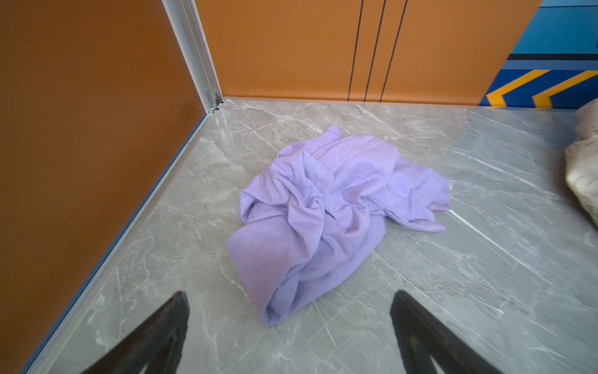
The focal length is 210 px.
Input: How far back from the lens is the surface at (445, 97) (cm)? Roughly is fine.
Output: It's roughly 46cm from the lens.
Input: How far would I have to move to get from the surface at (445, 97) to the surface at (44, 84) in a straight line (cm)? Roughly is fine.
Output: That's roughly 66cm.
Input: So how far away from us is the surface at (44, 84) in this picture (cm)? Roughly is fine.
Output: Estimated at 23cm.
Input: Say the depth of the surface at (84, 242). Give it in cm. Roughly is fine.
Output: Maybe 28cm.
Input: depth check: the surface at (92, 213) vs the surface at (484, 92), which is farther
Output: The surface at (484, 92) is further.
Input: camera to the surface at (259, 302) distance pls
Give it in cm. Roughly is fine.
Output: It's 20cm away.
